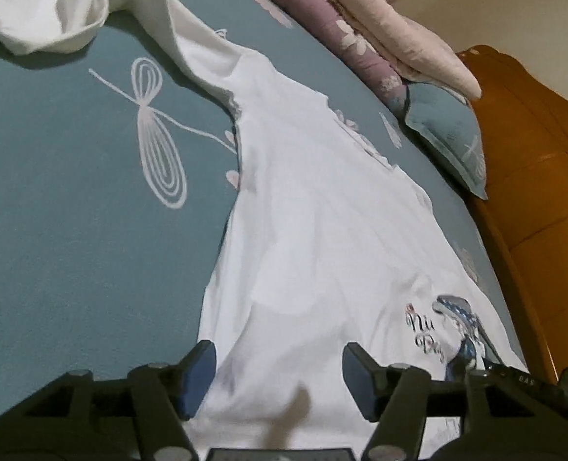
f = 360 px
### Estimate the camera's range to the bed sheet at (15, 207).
0.108 m

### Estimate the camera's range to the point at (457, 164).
1.028 m

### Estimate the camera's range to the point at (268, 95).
0.339 m

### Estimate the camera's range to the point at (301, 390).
0.160 m

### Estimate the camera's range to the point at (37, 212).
0.115 m

